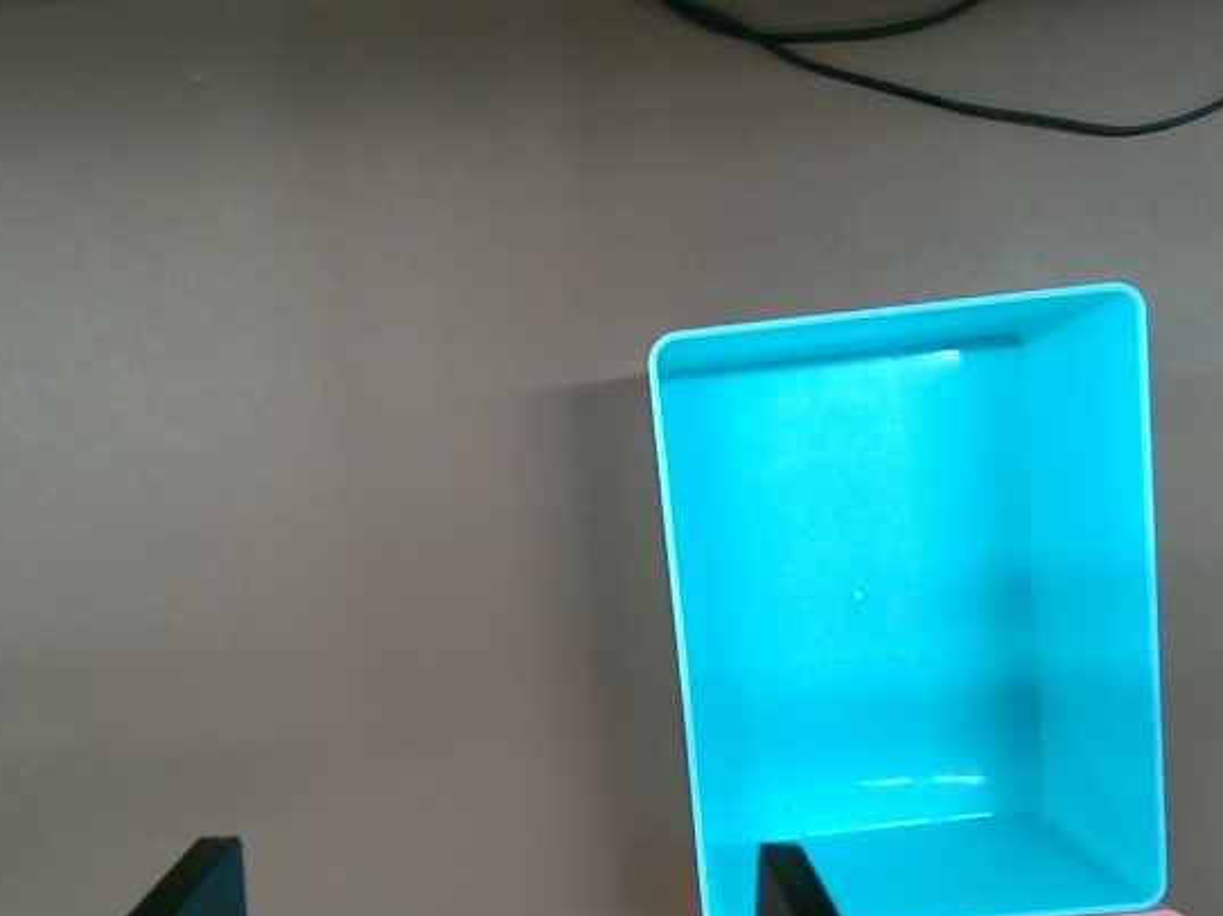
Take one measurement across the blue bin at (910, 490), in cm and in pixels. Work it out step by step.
Physical size ≈ 25.0 cm
Opposite edges: (678, 640), (1155, 593)
Apparent size = √((1155 − 678)² + (640 − 593)²) = 479 px
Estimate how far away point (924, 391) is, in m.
0.522
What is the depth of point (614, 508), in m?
0.530
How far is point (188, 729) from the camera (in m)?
0.544
